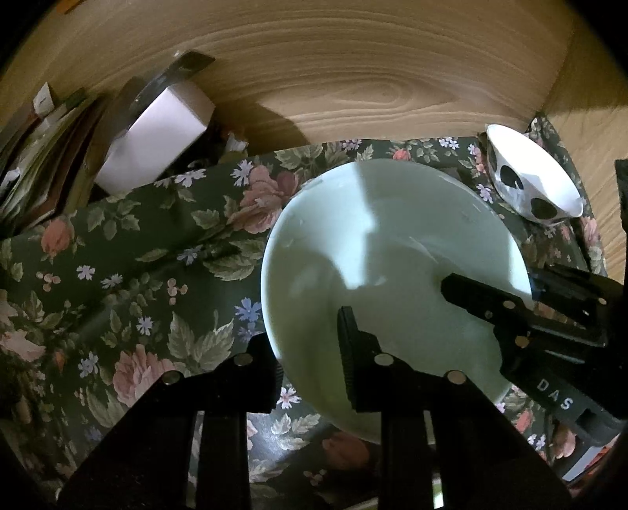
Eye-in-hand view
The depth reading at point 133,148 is 84 millimeters.
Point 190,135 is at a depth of 96 millimeters.
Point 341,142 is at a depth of 173 millimeters.
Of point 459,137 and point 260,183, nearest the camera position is point 260,183.
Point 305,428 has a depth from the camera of 105 millimeters.
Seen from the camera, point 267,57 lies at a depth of 123 millimeters.
